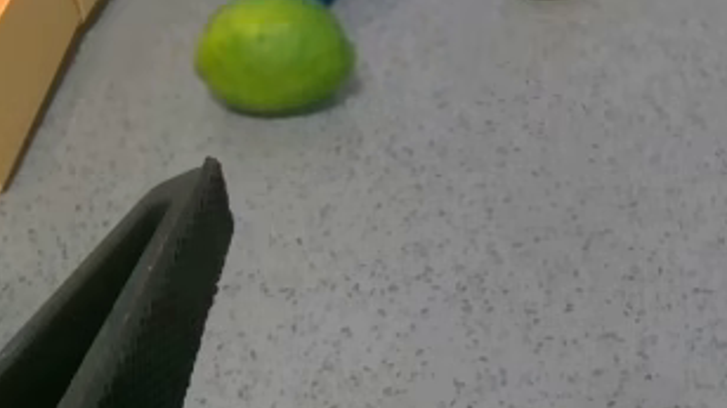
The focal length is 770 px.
farthest of pixel x=156, y=350 and pixel x=662, y=352 - Pixel x=662, y=352.
pixel x=496, y=328 range from camera - 314 mm.
pixel x=333, y=406 z distance from camera - 294 mm.
farthest of pixel x=253, y=76 and pixel x=305, y=350 - Pixel x=253, y=76.
pixel x=595, y=97 z-depth - 426 mm.
